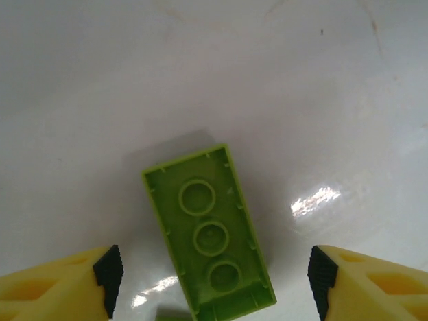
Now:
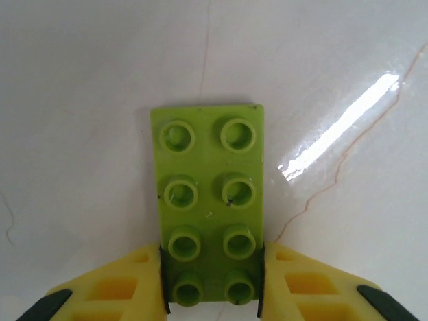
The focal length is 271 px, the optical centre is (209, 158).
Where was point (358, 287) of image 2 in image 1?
on the gripper
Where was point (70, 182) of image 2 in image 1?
out of view
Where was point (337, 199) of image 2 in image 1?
out of view
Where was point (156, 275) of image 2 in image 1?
on the gripper
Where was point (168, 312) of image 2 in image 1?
on the gripper
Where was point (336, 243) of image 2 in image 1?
out of view
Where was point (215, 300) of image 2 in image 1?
out of view
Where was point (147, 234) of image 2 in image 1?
out of view
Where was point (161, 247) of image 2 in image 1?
on the gripper
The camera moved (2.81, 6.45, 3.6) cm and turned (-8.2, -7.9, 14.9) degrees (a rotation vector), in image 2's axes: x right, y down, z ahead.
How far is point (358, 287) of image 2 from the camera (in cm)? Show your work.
Same point in image 1: it moves with the camera, so can't triangulate
Estimated depth ~ 6.2 cm
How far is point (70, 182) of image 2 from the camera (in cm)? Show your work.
Same point in image 1: out of view, so can't triangulate
Estimated depth ~ 8.9 cm
